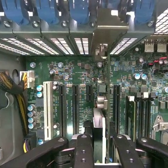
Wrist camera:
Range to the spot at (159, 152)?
About 85mm.
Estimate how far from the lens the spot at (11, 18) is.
91mm, roughly.
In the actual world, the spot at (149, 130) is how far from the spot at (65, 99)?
Just about 138mm.
